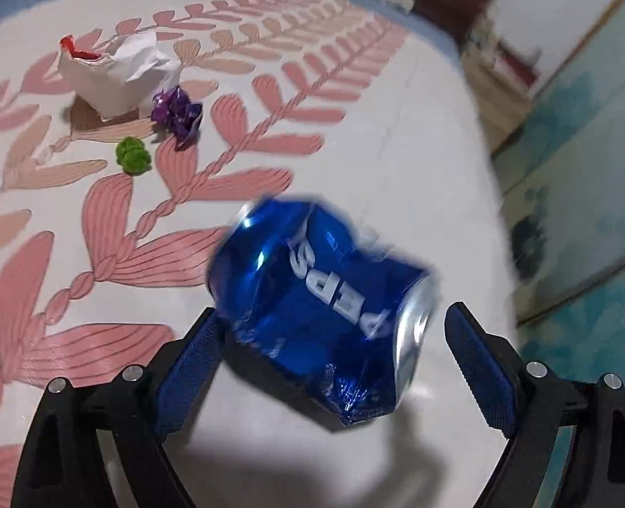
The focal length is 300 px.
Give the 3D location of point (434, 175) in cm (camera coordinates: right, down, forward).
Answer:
(13.9, -8.9, 31.8)

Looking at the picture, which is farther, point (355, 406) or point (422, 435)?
point (422, 435)

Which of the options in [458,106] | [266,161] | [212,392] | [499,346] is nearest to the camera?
[499,346]

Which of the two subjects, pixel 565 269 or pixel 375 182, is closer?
pixel 375 182

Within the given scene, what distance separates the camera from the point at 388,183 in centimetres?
27.6

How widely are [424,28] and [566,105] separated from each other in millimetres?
880

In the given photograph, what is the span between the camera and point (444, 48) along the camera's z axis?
38.41 inches

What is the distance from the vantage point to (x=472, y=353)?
0.088m

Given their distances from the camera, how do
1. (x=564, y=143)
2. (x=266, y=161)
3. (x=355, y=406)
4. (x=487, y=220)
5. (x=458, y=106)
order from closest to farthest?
(x=355, y=406) → (x=266, y=161) → (x=487, y=220) → (x=458, y=106) → (x=564, y=143)

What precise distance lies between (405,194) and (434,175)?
0.072 m

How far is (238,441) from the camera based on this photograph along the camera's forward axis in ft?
0.377

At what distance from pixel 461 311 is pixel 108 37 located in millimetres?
465

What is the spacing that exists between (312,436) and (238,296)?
0.265ft

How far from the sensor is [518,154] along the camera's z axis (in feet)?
4.522

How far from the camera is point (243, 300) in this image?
4.09 inches

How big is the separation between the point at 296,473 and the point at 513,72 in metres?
1.912

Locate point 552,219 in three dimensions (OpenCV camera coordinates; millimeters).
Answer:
(963, -121, 939)

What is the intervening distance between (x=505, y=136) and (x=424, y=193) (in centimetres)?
161.3

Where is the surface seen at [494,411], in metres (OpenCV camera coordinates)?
(0.053, 0.049, 0.070)

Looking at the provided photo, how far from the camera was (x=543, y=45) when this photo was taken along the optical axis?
1.110m

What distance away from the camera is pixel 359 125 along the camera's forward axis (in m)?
0.316

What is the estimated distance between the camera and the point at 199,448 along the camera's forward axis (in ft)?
0.349

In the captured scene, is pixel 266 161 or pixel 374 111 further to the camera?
pixel 374 111
